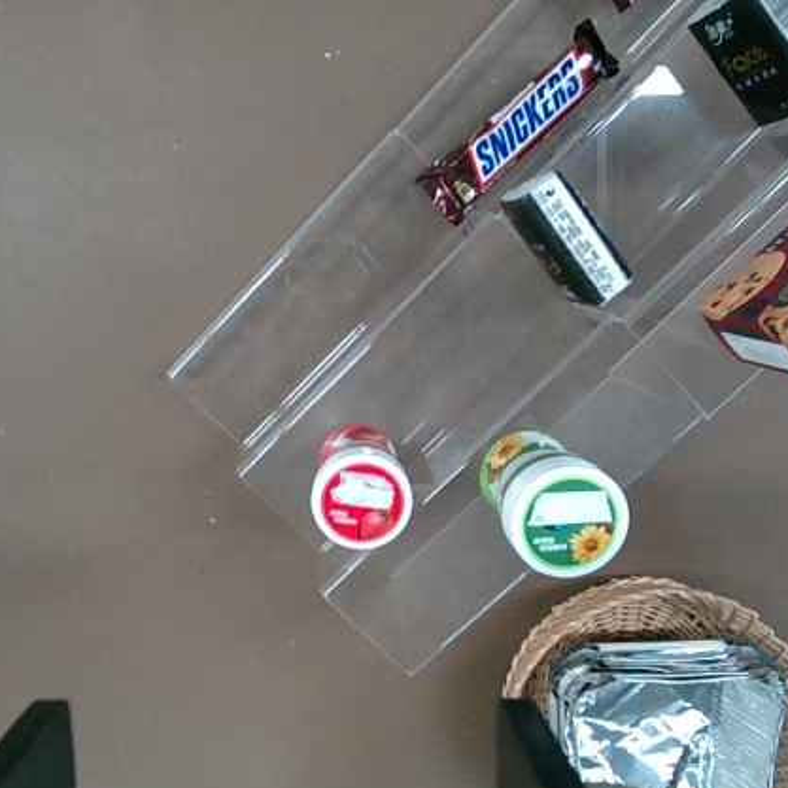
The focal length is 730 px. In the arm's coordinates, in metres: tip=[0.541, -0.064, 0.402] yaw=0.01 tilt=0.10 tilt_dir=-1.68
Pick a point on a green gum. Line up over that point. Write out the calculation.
Green gum: pixel (560, 507)
Spot straight below the gripper: (329, 404)
Offset right in the image ≈ 0.109 m
Offset up in the image ≈ -0.014 m
Image right, in the arm's axes = (cos(yaw), sin(yaw)) = (cos(0.01), sin(0.01)) = (1.000, 0.010)
Image up, in the arm's axes = (-sin(yaw), cos(yaw)) = (-0.010, 1.000)
Move = offset right × image right + offset up × image up = 0.109 × (1.000, 0.010) + (-0.014) × (-0.010, 1.000) = (0.109, -0.013) m
New position = tip + move = (0.541, -0.064) + (0.109, -0.013) = (0.650, -0.077) m
Distance to move = √(0.109² + (-0.013)²) = 0.110 m
Already lined up (within 0.02 m)? 0.110 ≥ 0.02, so no
